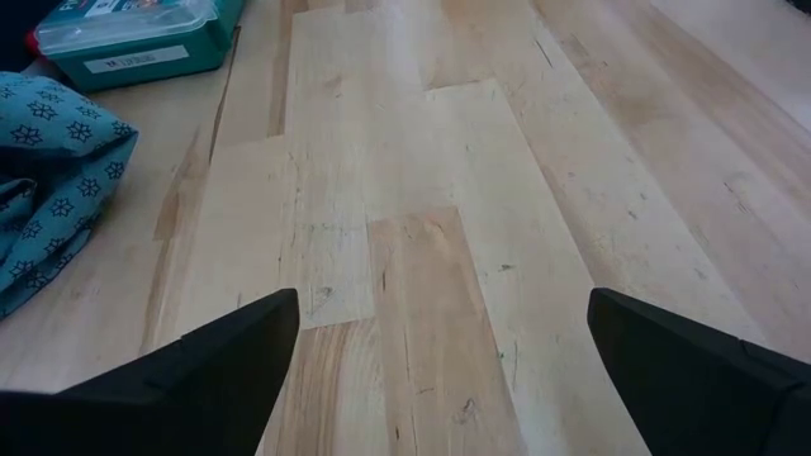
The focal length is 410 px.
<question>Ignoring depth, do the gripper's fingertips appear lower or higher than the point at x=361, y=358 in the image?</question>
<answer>In the image, the gripper's fingertips appear higher than the point at x=361, y=358.</answer>
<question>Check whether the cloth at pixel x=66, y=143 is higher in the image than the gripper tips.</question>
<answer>Yes.</answer>
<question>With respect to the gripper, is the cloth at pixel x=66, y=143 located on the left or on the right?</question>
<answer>Easy: left.</answer>
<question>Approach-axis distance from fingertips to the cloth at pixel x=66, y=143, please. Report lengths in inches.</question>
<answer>Around 3.8 in to go.</answer>
